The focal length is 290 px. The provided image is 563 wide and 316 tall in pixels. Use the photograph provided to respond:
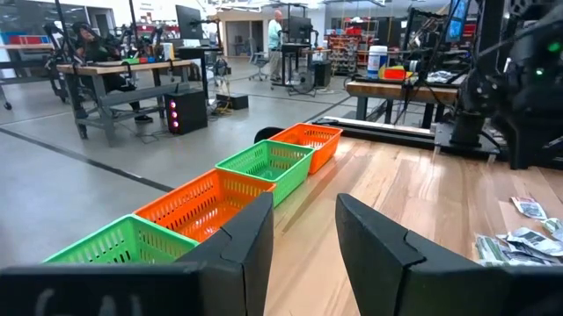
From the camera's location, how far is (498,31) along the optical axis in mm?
570

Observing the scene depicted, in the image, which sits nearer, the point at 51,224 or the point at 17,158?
the point at 51,224

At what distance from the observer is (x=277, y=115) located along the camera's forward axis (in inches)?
164.31

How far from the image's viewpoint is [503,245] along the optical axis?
35.9cm

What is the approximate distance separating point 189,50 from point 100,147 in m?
1.532

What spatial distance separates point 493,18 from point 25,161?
3548 mm

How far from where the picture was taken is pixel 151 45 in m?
3.286

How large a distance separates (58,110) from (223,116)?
254.4 cm

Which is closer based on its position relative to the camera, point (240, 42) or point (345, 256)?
point (345, 256)

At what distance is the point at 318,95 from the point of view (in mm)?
5308

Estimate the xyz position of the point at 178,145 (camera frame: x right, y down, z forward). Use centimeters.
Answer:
(-113.7, -16.7, 307.5)

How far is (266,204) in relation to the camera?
0.093 m

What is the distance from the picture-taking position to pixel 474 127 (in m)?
0.629

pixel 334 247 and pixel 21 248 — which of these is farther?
pixel 21 248

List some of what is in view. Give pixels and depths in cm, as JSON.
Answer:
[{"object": "baskets", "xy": [263, 162], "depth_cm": 55.6}]

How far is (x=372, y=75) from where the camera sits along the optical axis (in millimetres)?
1815

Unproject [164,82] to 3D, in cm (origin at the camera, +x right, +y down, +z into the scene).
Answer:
(-149.8, -97.8, 356.2)

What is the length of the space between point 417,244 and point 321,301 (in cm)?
24.9
